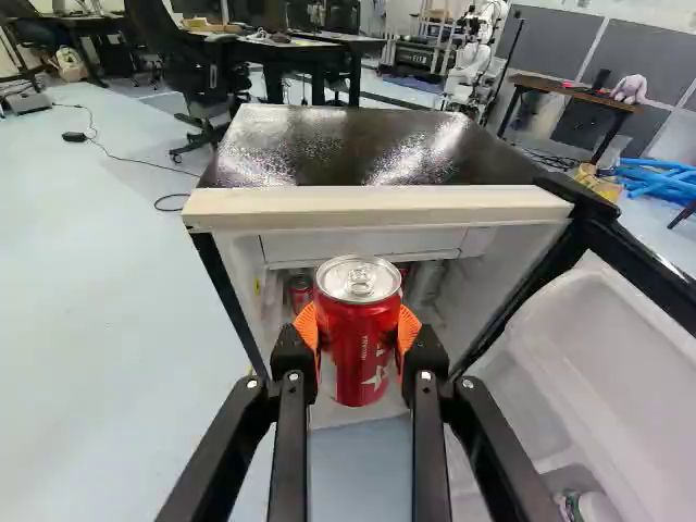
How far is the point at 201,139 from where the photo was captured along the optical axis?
79.21 inches

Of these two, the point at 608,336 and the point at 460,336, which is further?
the point at 460,336

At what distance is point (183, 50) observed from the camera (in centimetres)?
147.9

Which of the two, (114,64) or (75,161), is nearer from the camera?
(75,161)

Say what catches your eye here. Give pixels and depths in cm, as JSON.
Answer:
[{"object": "fridge", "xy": [370, 208], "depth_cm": 26.9}, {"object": "red can", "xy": [359, 332], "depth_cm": 16.6}]

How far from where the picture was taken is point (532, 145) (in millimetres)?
2754

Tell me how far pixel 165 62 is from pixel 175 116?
1.333 meters

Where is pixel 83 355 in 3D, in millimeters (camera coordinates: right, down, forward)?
(-978, 297, 903)

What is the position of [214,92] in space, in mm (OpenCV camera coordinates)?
(-896, -1123, 1612)

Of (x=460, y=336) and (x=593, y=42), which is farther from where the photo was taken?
(x=593, y=42)

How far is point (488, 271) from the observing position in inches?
18.55

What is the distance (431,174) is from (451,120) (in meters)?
0.275

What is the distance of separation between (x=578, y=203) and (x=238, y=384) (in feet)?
1.297

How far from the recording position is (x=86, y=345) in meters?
0.932

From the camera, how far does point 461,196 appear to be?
30.2cm

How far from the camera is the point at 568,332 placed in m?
0.334

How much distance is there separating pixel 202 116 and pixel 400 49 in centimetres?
441.2

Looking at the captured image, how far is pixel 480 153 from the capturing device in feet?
1.341
